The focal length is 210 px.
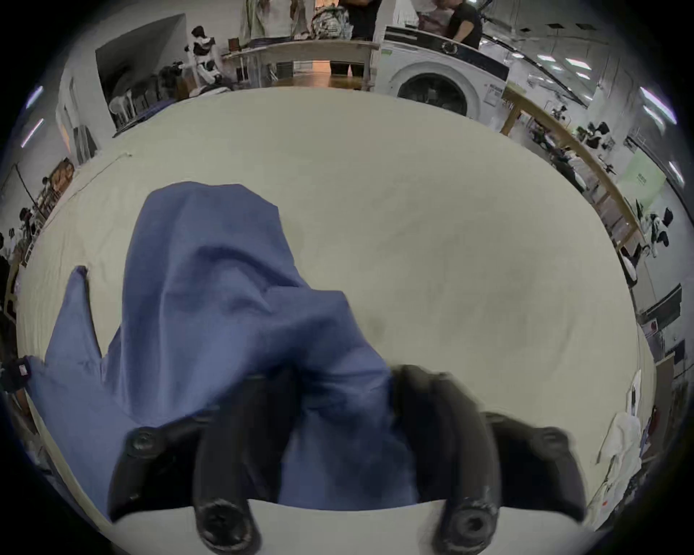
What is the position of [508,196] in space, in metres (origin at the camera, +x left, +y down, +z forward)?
(-0.212, -0.107, 0.202)

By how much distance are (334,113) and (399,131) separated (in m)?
0.113

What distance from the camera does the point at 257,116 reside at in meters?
0.260

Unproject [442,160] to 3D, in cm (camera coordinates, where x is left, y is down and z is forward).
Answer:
(-12.1, -14.8, 21.6)

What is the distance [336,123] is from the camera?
0.244 m

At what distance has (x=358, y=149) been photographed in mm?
208

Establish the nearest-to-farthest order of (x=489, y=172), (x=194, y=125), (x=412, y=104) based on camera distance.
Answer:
(x=489, y=172)
(x=194, y=125)
(x=412, y=104)

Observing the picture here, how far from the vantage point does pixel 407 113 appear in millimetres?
305

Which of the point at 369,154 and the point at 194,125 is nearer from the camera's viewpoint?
the point at 369,154

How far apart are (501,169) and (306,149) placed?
11.74 inches

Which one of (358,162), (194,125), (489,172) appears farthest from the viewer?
(194,125)

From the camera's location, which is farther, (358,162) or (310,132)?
(310,132)

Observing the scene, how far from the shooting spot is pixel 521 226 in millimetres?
177

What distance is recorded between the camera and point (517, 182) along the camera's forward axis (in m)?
0.230

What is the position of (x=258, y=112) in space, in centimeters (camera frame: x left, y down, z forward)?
(16.1, -30.3, 27.3)

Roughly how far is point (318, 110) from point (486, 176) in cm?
28.7

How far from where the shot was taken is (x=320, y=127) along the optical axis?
234 mm

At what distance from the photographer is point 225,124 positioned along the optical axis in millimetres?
249

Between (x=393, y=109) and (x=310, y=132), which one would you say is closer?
(x=310, y=132)

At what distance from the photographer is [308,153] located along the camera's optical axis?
0.654ft

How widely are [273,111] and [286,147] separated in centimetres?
17.3

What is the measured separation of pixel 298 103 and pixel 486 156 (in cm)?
36.1
